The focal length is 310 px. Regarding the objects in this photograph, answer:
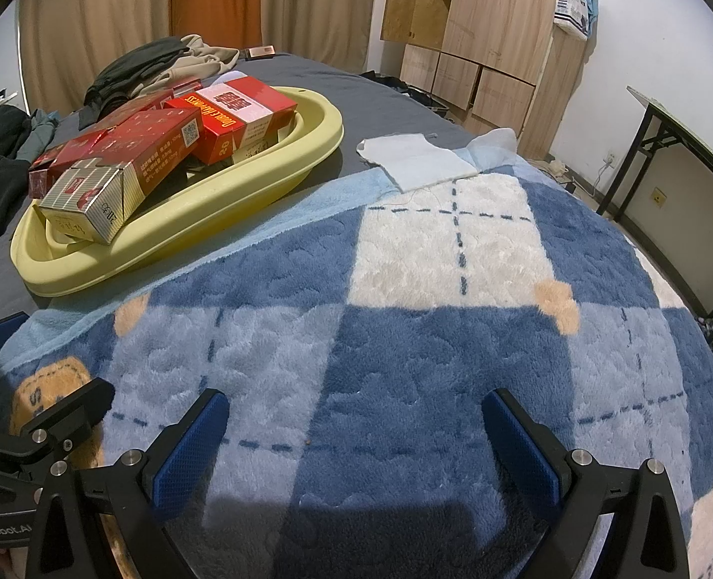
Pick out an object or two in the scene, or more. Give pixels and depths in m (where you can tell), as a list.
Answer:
- white cloth (417, 160): 0.227 m
- pale yellow basin (252, 188): 0.175 m
- red-and-pink carton (237, 113): 0.195 m
- blue checked blanket (452, 338): 0.129 m
- black folding table (690, 139)
- silver-ended carton (102, 188): 0.116 m

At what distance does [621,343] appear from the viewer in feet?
0.413

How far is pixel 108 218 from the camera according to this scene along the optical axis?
12.5cm

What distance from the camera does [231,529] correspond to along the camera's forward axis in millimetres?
77

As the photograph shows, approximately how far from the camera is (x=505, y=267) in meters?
0.157

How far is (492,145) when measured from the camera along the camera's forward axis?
0.870 feet

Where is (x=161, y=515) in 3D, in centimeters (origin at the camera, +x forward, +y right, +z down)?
(4.8, -4.6, 5.2)

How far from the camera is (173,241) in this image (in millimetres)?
157

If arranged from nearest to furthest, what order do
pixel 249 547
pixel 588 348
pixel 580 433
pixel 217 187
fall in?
1. pixel 249 547
2. pixel 580 433
3. pixel 588 348
4. pixel 217 187

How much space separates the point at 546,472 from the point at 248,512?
0.308 ft

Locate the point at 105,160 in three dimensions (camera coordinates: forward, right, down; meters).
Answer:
(0.129, -0.146, -0.079)

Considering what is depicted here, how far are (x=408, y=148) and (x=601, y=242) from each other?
0.173 m

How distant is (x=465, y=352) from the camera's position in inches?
4.89

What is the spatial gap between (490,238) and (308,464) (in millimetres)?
152

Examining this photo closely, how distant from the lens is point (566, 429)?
0.099 meters

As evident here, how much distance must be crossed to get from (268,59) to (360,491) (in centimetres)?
77.2

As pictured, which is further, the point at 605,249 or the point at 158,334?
the point at 605,249

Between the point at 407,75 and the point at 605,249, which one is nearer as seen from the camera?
the point at 605,249
